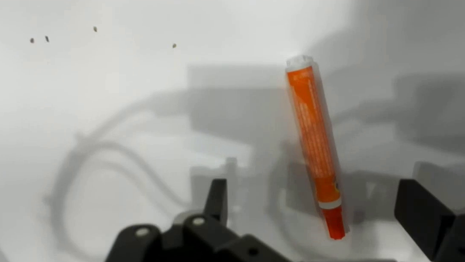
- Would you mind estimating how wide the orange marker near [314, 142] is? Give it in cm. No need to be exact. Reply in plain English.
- The span of the orange marker near [314, 142] from edge to edge is 2 cm.
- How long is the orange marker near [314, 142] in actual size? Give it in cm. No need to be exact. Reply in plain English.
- Lengthwise, the orange marker near [314, 142] comes in at around 14 cm.
